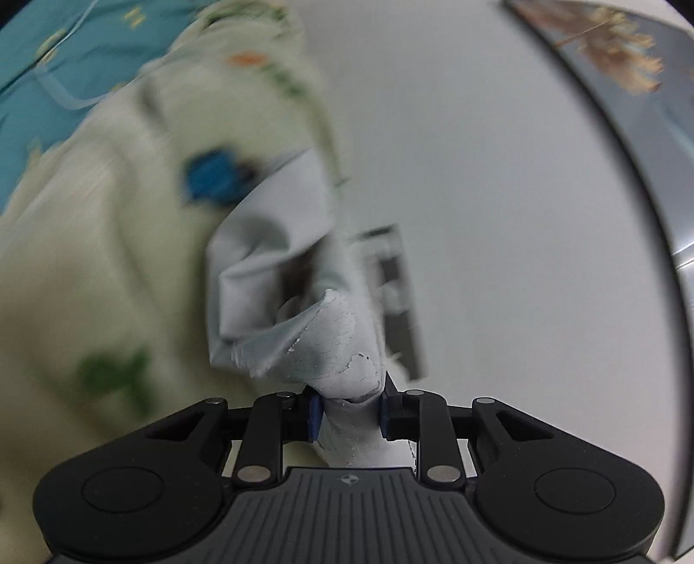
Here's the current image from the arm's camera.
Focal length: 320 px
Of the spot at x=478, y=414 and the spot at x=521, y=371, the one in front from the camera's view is the spot at x=478, y=414.
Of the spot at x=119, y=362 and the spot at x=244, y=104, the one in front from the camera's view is the spot at x=119, y=362.
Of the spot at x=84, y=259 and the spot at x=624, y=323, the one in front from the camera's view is the spot at x=84, y=259.
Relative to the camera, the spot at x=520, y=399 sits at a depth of 43.2 centimeters.
